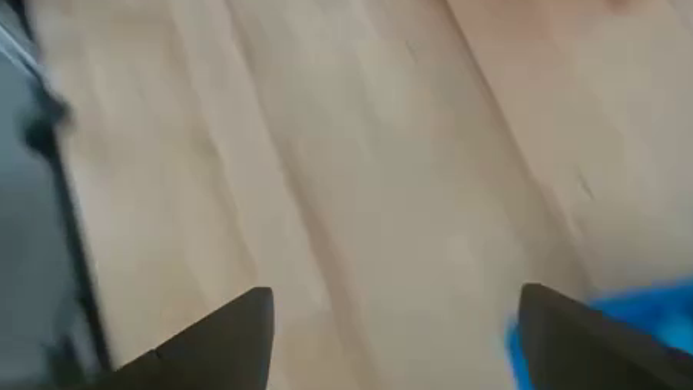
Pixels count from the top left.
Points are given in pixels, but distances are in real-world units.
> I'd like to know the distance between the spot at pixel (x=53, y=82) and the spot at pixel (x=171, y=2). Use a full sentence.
The distance from the spot at pixel (x=53, y=82) to the spot at pixel (x=171, y=2) is 0.15 meters.
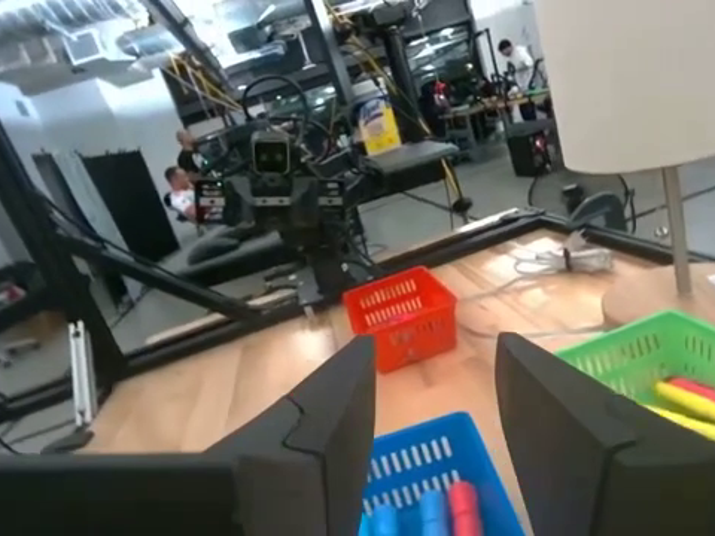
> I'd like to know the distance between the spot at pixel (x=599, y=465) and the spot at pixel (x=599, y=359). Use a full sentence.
The distance from the spot at pixel (x=599, y=465) to the spot at pixel (x=599, y=359) is 0.32 meters.
